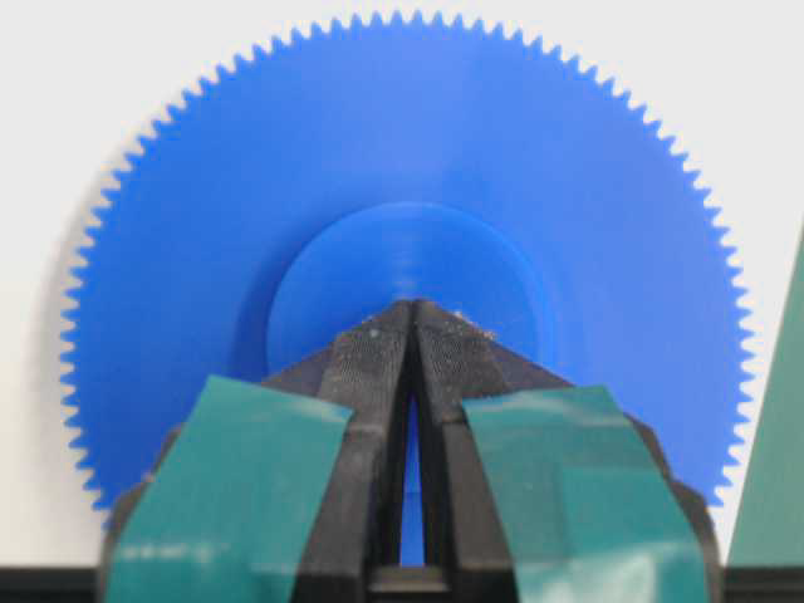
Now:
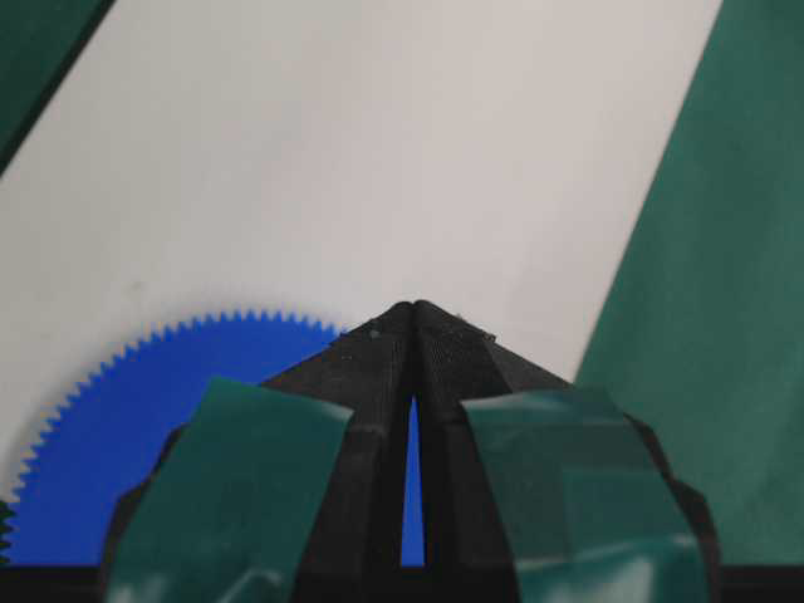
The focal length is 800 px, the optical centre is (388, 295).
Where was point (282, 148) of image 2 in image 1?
out of view
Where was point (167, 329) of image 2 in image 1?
out of view
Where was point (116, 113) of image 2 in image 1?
out of view
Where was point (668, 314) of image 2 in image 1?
out of view
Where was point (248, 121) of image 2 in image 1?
out of view
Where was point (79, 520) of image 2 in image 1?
out of view
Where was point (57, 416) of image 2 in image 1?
out of view
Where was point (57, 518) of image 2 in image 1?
out of view
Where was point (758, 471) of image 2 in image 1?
out of view
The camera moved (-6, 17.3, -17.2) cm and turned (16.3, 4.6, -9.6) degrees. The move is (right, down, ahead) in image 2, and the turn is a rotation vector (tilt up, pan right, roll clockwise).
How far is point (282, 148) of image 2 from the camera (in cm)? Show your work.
Same point in image 1: out of view, so can't triangulate
Depth by eye ≈ 31.4 cm
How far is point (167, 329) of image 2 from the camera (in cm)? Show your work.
Same point in image 1: out of view, so can't triangulate
Depth by eye ≈ 28.2 cm
